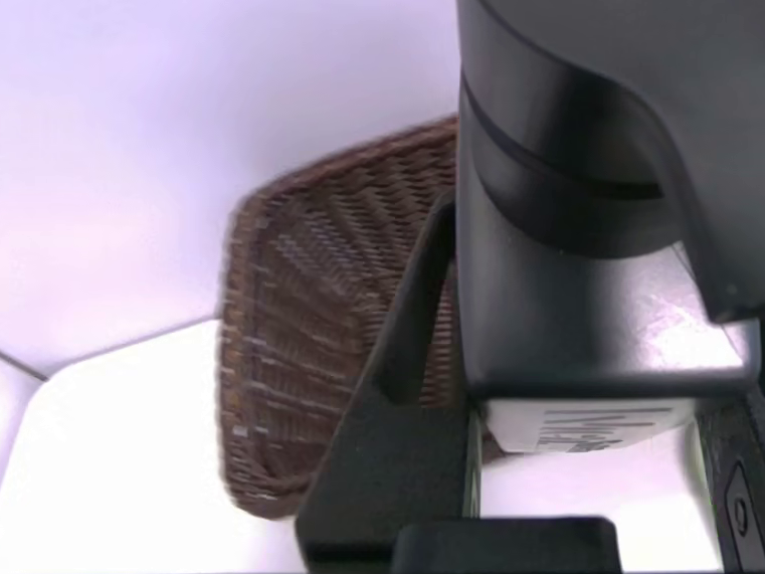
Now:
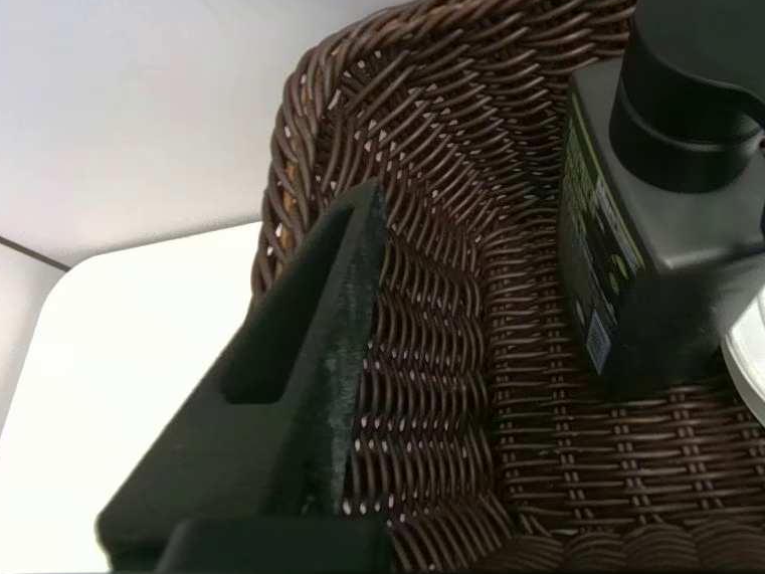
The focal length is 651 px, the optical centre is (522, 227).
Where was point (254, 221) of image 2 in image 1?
[197, 324]
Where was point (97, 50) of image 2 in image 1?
[108, 206]
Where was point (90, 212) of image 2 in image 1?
[74, 325]
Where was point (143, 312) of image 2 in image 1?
[111, 397]
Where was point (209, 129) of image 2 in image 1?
[173, 254]
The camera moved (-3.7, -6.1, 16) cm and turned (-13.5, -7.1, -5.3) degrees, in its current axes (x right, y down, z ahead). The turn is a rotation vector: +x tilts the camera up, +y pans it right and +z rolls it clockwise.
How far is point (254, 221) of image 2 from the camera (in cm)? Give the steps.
Match in image 1: (197, 324)
Lens distortion: small
Without the rotation = (197, 324) rotated by (13.5, 7.1, 5.3) degrees = (293, 144)
Shift in y = 144 - 221 = -77 px
Pixels from centre = 144 - 227 = -83 px
Depth = (focal length * move down - pixels from centre * move ahead) / shift = (651 * (-6.1) - (-83) * 16) / (-77) = (-3971.1 - (-1328)) / (-77) = -2643.1 / (-77) = 34.3 cm
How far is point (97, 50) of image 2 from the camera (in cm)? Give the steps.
Match in image 1: (108, 206)
Lens distortion: small
Without the rotation = (108, 206) rotated by (13.5, 7.1, 5.3) degrees = (210, 21)
Shift in x = 210 - 97 = 113 px
Pixels from centre = 210 - 522 = -312 px
Depth = (focal length * move right - pixels from centre * move ahead) / shift = (651 * (-3.7) - (-312) * 16) / 113 = (-2408.7 - (-4992)) / 113 = 2583.3 / 113 = 22.9 cm
